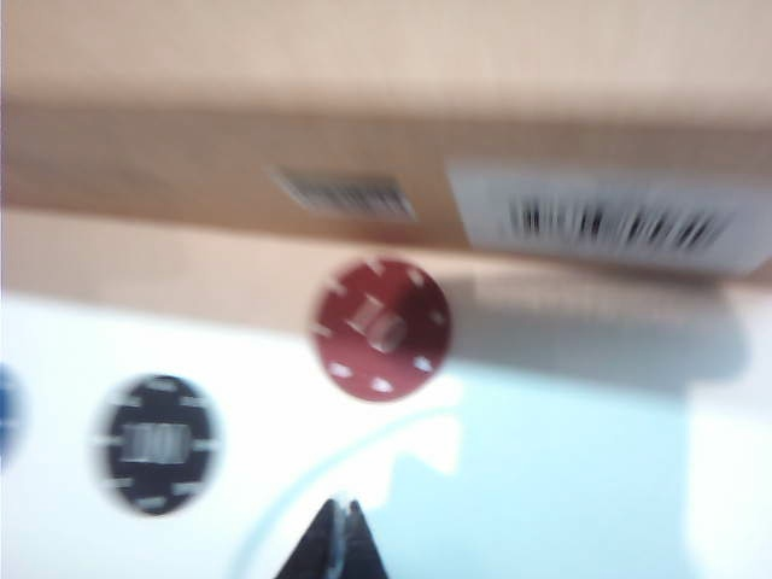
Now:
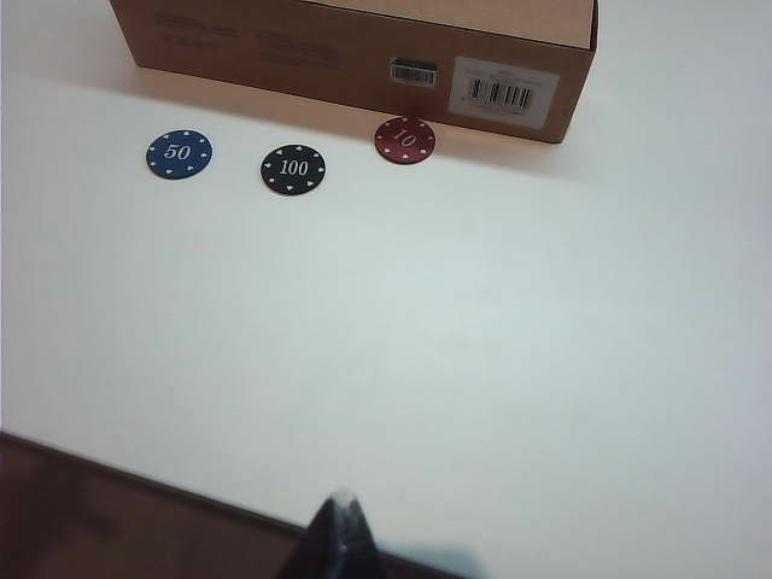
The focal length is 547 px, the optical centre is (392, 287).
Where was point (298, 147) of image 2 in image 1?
[154, 381]
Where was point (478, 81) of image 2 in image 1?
[534, 205]
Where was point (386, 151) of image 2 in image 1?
[337, 370]
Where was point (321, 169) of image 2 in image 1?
[200, 441]
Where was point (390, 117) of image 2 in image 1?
[342, 257]
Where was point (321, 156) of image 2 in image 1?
[200, 399]
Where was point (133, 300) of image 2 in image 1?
out of view
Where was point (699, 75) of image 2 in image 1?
out of view
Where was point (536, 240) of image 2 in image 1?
out of view
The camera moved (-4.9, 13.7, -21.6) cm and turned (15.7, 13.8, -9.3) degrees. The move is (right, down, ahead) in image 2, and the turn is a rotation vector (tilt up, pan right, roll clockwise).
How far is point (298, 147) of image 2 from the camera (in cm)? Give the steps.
Match in image 1: (154, 381)
Lens distortion: small
Corrected for the turn = (154, 381) rotated by (-15.7, -13.8, 9.3) degrees = (-88, 513)
Shift in x = -88 - 298 = -386 px
Pixels from centre = -88 - 392 = -480 px
Depth = (focal length × move right - pixels from centre × move ahead) / shift = (547 × (-4.9) - (-480) × (-21.6)) / (-386) = (-2680.3 - 10368) / (-386) = -13048.3 / (-386) = 33.8 cm
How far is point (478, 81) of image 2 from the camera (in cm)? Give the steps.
Match in image 1: (534, 205)
Lens distortion: small
Corrected for the turn = (534, 205) rotated by (-15.7, -13.8, 9.3) degrees = (398, 369)
Shift in y = 369 - 81 = 288 px
Pixels from centre = 369 - 287 = 82 px
Depth = (focal length × move down - pixels from centre × move ahead) / shift = (547 × 13.7 - 82 × (-21.6)) / 288 = (7493.9 - (-1771.2)) / 288 = 9265.1 / 288 = 32.2 cm
